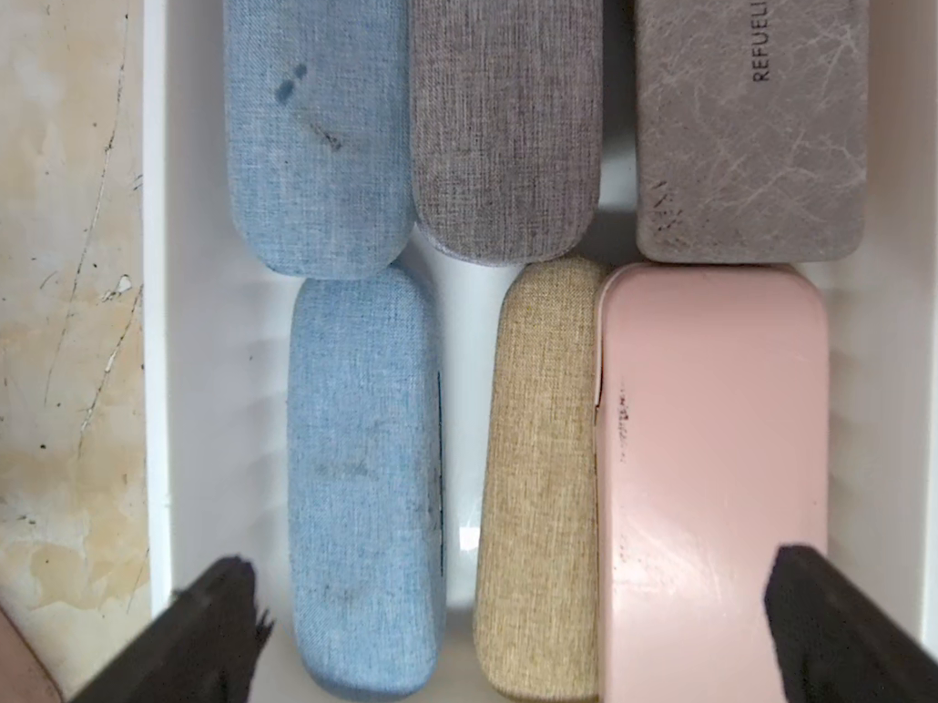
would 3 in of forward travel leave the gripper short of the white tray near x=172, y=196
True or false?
True
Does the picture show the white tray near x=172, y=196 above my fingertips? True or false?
True
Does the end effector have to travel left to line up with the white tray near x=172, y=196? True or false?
True
